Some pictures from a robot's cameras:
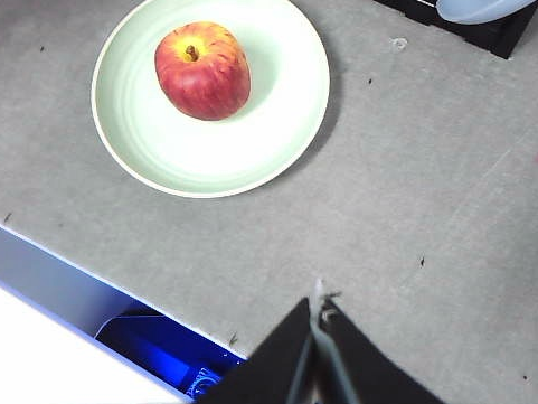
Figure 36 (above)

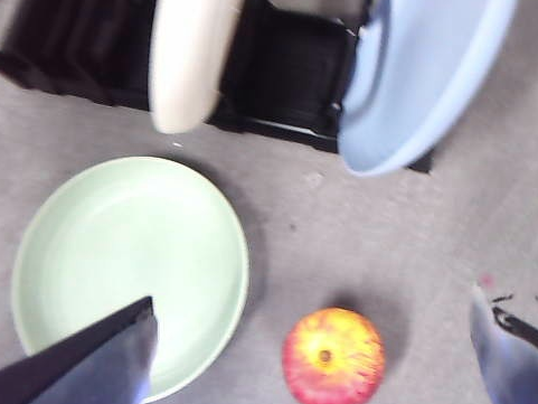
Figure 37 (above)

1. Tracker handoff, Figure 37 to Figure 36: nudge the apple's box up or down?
up
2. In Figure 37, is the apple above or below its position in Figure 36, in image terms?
below
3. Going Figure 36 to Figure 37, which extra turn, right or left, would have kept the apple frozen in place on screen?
right
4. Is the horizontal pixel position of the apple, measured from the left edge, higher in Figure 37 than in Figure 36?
yes
